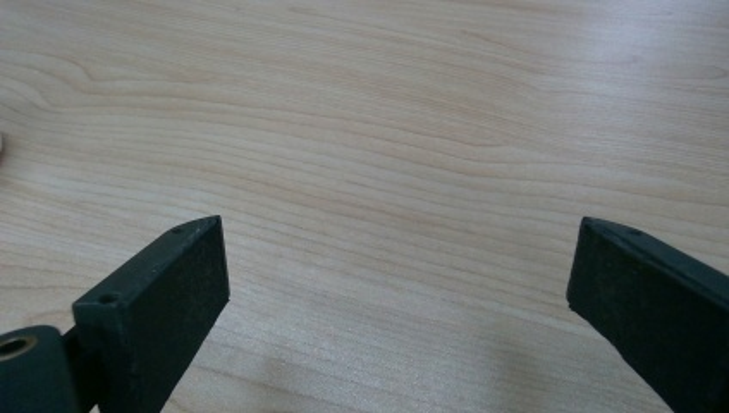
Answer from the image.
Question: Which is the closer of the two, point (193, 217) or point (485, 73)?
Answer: Point (193, 217).

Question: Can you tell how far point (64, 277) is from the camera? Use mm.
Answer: 133 millimetres.

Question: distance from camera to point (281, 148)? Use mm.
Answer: 170 millimetres.

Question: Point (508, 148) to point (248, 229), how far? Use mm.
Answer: 116 millimetres.

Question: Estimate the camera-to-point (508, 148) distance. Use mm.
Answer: 166 millimetres.

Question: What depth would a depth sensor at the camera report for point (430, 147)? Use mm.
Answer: 168 millimetres.

